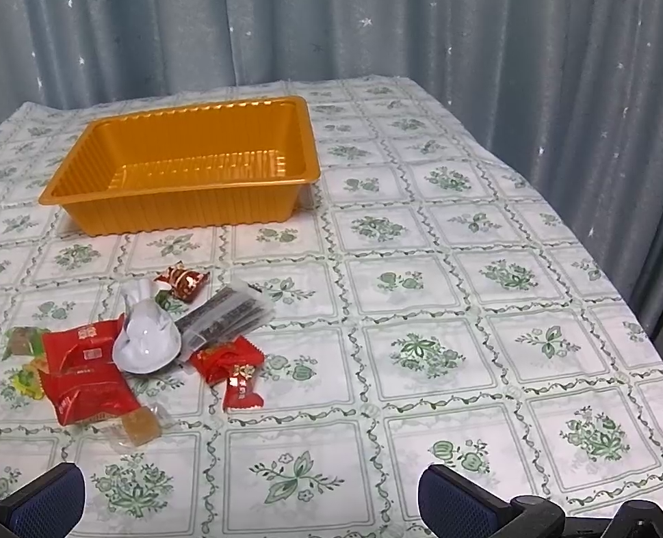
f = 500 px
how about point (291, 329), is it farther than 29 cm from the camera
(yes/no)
Yes.
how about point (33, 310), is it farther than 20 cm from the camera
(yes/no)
Yes.
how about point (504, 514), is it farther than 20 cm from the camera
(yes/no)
No.
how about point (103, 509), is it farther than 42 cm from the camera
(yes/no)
No.
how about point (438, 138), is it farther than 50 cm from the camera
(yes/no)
Yes.
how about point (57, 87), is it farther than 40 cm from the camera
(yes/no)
Yes.
